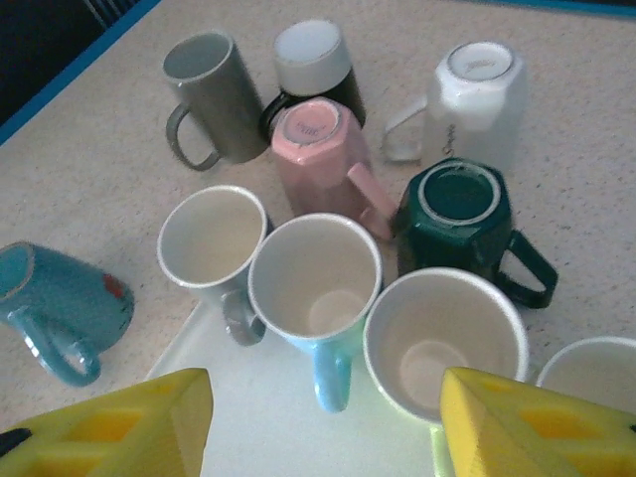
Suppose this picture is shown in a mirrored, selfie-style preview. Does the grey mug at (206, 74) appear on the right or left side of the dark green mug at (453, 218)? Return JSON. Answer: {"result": "right"}
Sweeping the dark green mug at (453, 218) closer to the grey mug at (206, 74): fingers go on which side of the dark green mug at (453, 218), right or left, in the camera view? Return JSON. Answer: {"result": "right"}
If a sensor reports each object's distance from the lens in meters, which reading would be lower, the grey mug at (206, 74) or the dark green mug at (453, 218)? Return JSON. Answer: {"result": "the dark green mug"}
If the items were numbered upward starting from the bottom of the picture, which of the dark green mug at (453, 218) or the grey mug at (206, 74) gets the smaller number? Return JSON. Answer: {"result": "the dark green mug"}
